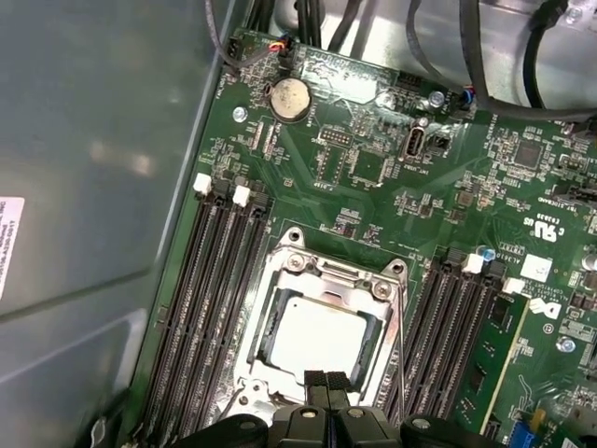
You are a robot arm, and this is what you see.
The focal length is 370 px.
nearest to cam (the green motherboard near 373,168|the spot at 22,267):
The spot at 22,267.
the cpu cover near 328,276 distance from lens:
18.9 cm.
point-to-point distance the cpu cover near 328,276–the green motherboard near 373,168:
6.0 cm.
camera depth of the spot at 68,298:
12.9 cm.
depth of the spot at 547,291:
18.6 cm.
